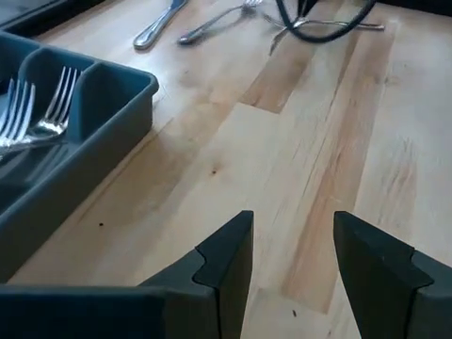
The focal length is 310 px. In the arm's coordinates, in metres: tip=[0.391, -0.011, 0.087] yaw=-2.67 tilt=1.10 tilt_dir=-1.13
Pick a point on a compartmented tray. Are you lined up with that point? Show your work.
Compartmented tray: pixel (20, 201)
Where the gripper would land if lowered straight down: (273, 311)
Gap right in the image ≈ -0.141 m
Gap up in the image ≈ 0.038 m
Image right, in the arm's axes = (cos(yaw), sin(yaw)) = (cos(-2.67), sin(-2.67)) = (-0.891, -0.454)
Image up, in the arm's axes = (-sin(yaw), cos(yaw)) = (0.454, -0.891)
Move = gap right × image right + gap up × image up = -0.141 × (-0.891, -0.454) + 0.038 × (0.454, -0.891) = (0.143, 0.030) m
Goal = tip + move = (0.391, -0.011) + (0.143, 0.030) = (0.534, 0.019) m
Length of the move = √(0.143² + 0.030²) = 0.146 m
Lined up (within 0.02 m)? 0.146 ≥ 0.02, so no
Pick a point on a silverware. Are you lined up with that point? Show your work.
Silverware: pixel (145, 39)
Where the gripper would land if lowered straight down: (273, 311)
Gap right in the image ≈ -0.153 m
Gap up in the image ≈ 0.307 m
Image right, in the arm's axes = (cos(yaw), sin(yaw)) = (cos(-2.67), sin(-2.67)) = (-0.891, -0.454)
Image up, in the arm's axes = (-sin(yaw), cos(yaw)) = (0.454, -0.891)
Move = gap right × image right + gap up × image up = -0.153 × (-0.891, -0.454) + 0.307 × (0.454, -0.891) = (0.276, -0.204) m
Goal = tip + move = (0.391, -0.011) + (0.276, -0.204) = (0.667, -0.215) m
Length of the move = √(0.276² + (-0.204)²) = 0.343 m
Lined up (within 0.02 m)? 0.343 ≥ 0.02, so no
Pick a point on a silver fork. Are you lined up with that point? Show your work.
Silver fork: pixel (9, 132)
Where the gripper would land if lowered straight down: (273, 311)
Gap right in the image ≈ -0.215 m
Gap up in the image ≈ 0.130 m
Image right, in the arm's axes = (cos(yaw), sin(yaw)) = (cos(-2.67), sin(-2.67)) = (-0.891, -0.454)
Image up, in the arm's axes = (-sin(yaw), cos(yaw)) = (0.454, -0.891)
Move = gap right × image right + gap up × image up = -0.215 × (-0.891, -0.454) + 0.130 × (0.454, -0.891) = (0.251, -0.018) m
Goal = tip + move = (0.391, -0.011) + (0.251, -0.018) = (0.642, -0.029) m
Length of the move = √(0.251² + (-0.018)²) = 0.252 m
Lined up (within 0.02 m)? 0.252 ≥ 0.02, so no
